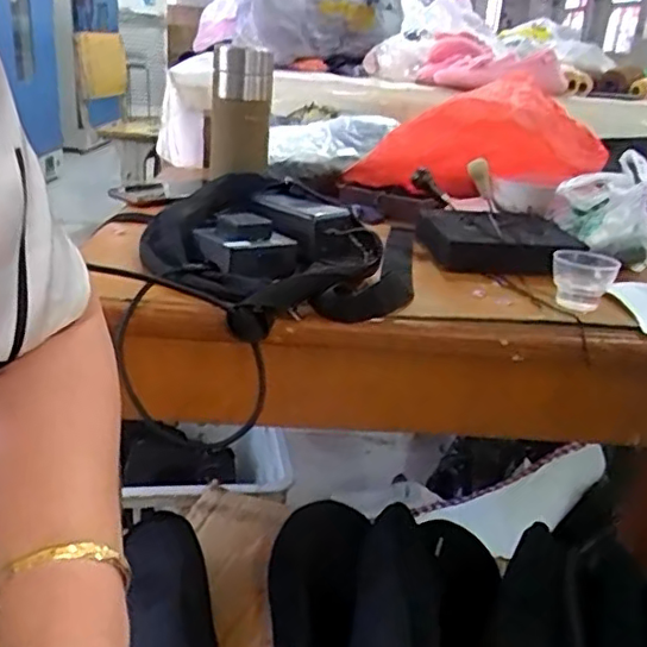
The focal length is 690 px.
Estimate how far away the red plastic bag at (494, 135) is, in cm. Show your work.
Opposite edges: (343, 175), (601, 140)
True size ≈ 34.3 cm
Size in pixels = sqrt((601 - 343)^2 + (175 - 140)^2) = 260 px
Distance from the camera = focal length * true size / size in pixels = 690 * 34.3 / 260 = 91.0 cm
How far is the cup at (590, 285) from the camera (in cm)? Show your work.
Opposite edges: (552, 268), (620, 268)
True size ≈ 6.2 cm
Size in pixels = 620 - 552 = 68 px
Distance from the camera = focal length * true size / size in pixels = 690 * 6.2 / 68 = 62.9 cm
